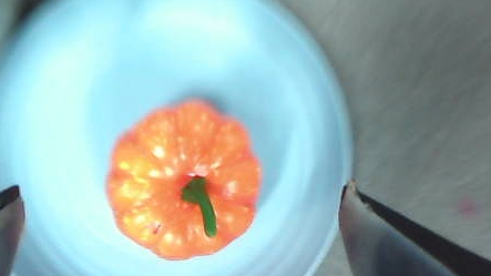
Q: What is the distance between the camera and the blue plate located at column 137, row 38?
Options: 16.9 centimeters | 29.6 centimeters
A: 29.6 centimeters
Q: Estimate the vertical offset, in the end effector's frame, from the end-effector axis to the blue plate.
A: up: 0.1 centimeters
Q: Would lining up on the blue plate mean heading right?
Options: Yes | No
A: No
